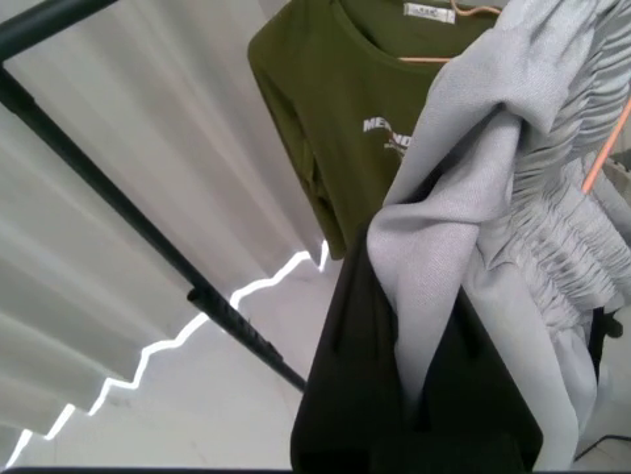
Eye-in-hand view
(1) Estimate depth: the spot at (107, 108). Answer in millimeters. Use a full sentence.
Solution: Looking through the camera, the spot at (107, 108) is about 1104 mm away.
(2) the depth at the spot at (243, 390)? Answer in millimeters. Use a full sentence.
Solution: The spot at (243, 390) is at a depth of 1395 mm.
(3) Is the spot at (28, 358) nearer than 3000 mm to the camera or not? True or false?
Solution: true
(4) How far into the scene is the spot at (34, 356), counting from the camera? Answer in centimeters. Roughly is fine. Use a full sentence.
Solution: The camera is separated from the spot at (34, 356) by 140 cm.
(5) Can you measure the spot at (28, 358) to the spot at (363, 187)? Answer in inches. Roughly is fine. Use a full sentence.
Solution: Going straight from the spot at (28, 358) to the spot at (363, 187) covers 49 in.
